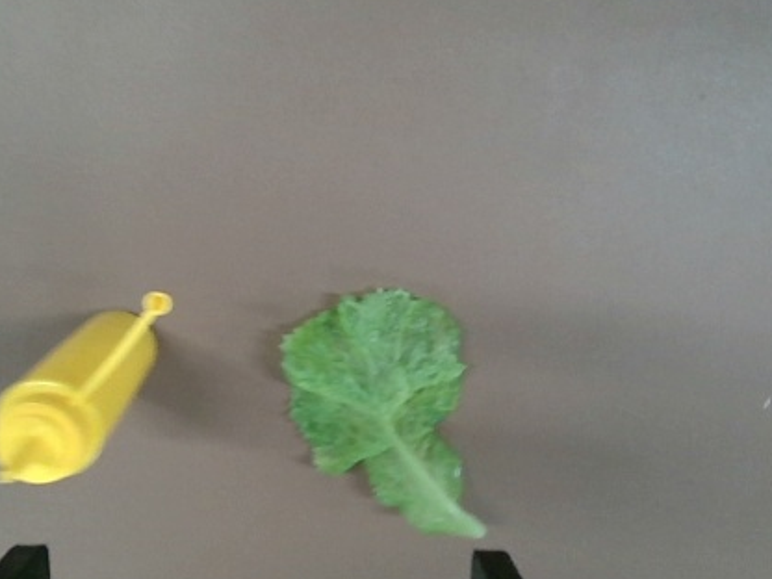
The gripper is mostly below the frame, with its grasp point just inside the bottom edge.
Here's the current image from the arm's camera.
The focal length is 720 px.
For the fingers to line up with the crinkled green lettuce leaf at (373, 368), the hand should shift 0.05 meters right.
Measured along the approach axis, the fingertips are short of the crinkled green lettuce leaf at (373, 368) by 0.27 meters.
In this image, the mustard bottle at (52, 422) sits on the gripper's left.
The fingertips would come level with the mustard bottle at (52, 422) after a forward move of 0.14 meters.
